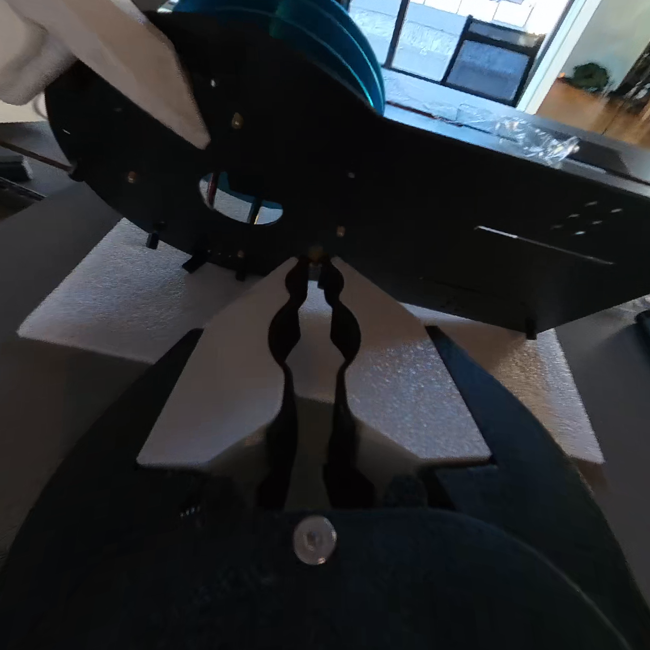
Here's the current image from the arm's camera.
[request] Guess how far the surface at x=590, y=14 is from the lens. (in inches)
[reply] 83.4 inches.
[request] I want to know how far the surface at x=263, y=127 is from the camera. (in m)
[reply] 0.119 meters.
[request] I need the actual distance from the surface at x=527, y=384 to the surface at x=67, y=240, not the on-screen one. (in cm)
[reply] 30.4 centimeters.
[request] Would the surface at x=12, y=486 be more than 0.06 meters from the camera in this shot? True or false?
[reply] True.
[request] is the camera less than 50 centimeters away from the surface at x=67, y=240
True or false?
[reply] True.
